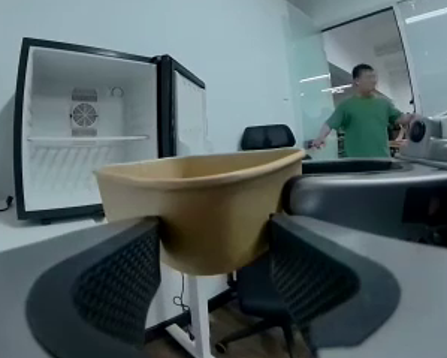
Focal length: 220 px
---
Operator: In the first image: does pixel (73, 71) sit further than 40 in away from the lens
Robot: No
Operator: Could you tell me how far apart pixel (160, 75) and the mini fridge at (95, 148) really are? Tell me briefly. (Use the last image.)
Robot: About 14.4 in, straight-line.
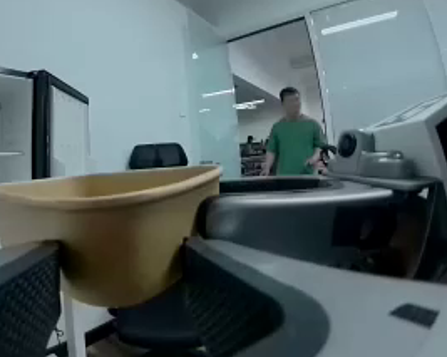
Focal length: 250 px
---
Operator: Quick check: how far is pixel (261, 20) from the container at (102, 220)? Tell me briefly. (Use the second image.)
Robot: Somewhere around 117.4 in.
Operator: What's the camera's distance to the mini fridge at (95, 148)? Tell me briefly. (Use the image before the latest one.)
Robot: 29.3 in from the camera.
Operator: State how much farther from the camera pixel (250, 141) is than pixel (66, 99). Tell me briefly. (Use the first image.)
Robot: Pixel (250, 141) is farther by 32.1 in.
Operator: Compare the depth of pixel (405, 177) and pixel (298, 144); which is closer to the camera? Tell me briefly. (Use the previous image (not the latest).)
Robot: Pixel (405, 177) is nearer.
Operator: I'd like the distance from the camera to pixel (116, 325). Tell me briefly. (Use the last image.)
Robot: Roughly 36.5 in.
